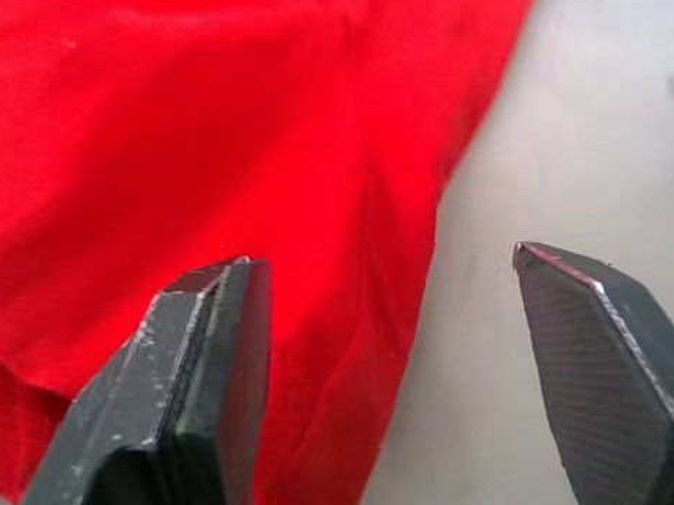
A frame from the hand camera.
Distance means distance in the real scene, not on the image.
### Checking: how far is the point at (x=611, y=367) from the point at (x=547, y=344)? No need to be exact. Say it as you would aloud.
Two centimetres

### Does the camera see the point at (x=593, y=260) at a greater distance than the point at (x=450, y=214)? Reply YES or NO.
NO

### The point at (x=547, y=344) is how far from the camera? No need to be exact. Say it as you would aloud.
Nine centimetres

